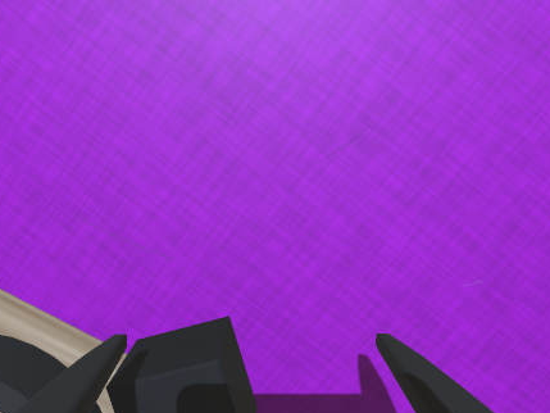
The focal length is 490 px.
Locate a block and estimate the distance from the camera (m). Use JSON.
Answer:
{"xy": [185, 405], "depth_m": 0.136}

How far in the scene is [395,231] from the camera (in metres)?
0.164

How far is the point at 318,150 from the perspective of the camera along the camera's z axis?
6.29 inches

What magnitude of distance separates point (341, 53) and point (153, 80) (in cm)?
6.1

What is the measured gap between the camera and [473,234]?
164mm

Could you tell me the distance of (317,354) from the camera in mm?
170

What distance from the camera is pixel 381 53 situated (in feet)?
0.510

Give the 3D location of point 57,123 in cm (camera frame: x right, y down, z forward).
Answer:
(-7.2, -2.7, 15.8)

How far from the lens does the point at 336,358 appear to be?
17.1 cm

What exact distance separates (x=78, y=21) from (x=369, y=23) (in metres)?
0.092

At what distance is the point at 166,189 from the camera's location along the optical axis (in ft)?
0.530

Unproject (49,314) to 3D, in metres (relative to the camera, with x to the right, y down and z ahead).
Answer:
(-0.079, 0.038, 0.168)

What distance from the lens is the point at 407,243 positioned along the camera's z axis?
16.5 cm
